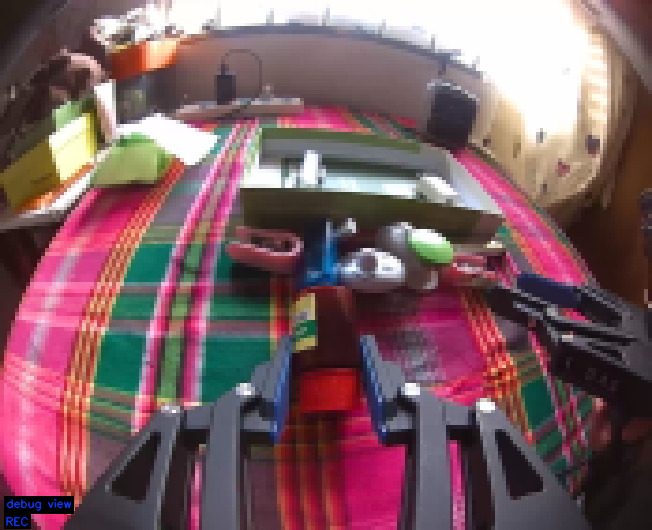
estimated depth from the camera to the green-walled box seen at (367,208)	179 millimeters
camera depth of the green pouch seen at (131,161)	185 millimeters
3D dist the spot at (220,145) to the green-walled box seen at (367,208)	243 millimeters
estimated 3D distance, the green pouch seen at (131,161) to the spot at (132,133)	32 millimeters
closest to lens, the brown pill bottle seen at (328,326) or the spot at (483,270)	the brown pill bottle seen at (328,326)
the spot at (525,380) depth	126 millimeters
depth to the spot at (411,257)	162 millimeters
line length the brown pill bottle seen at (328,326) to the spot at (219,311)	71 millimeters
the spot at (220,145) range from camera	288 millimeters
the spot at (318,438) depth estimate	101 millimeters
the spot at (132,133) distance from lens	171 millimeters
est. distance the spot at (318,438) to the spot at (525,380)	149 millimeters
